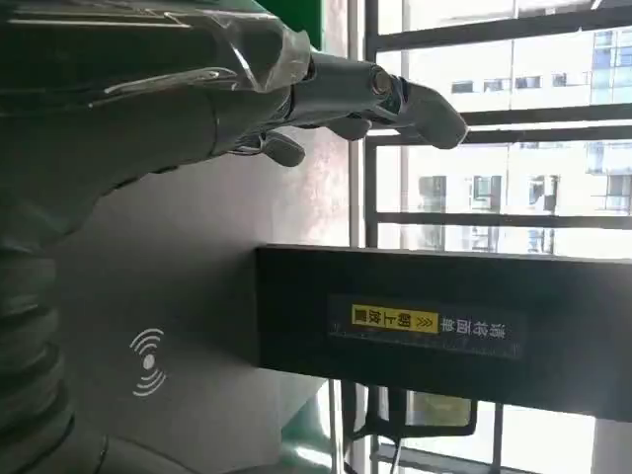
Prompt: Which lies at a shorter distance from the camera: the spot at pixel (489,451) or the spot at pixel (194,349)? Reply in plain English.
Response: Out of the spot at pixel (489,451) and the spot at pixel (194,349), closest to the camera is the spot at pixel (194,349).

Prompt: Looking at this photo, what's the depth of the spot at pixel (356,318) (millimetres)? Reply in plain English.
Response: The distance from the camera to the spot at pixel (356,318) is 460 millimeters.

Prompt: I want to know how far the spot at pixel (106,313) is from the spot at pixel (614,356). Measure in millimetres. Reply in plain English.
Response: Measured in 3D, the distance from the spot at pixel (106,313) to the spot at pixel (614,356) is 426 millimeters.

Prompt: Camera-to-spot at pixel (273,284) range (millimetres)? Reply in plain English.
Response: The camera is separated from the spot at pixel (273,284) by 500 millimeters.

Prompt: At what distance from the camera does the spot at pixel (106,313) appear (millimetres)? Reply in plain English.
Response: The camera's distance to the spot at pixel (106,313) comes out to 320 millimeters.

